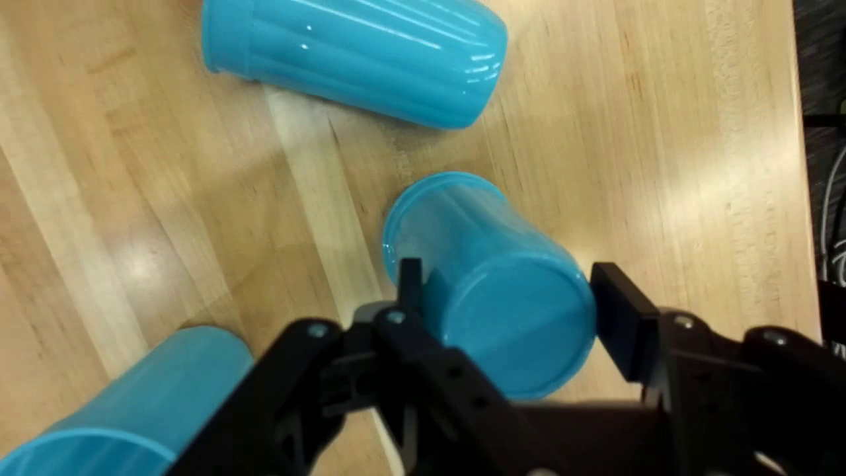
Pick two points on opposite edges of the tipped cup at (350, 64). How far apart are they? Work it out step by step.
Physical span: about 12.6 cm
Endpoints: (206, 64), (502, 64)
Apparent span = 502 - 206 = 296 px
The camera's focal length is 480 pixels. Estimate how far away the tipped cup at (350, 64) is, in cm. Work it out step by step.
Depth = focal length * physical span / apparent span = 480 * 12.6 / 296 = 20.4 cm
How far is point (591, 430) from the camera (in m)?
0.090
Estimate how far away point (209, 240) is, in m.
0.264
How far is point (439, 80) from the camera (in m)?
0.211
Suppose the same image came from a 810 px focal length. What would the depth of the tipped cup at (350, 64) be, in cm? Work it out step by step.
Depth = focal length * physical span / apparent span = 810 * 12.6 / 296 = 34.5 cm
